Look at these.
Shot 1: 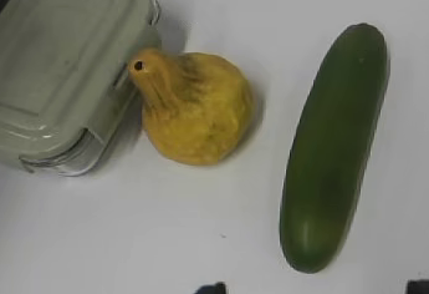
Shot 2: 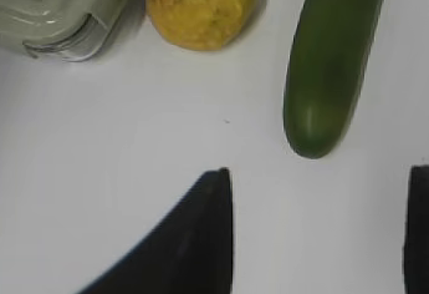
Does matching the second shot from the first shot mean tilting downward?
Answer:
yes
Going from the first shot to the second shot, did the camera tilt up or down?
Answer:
down
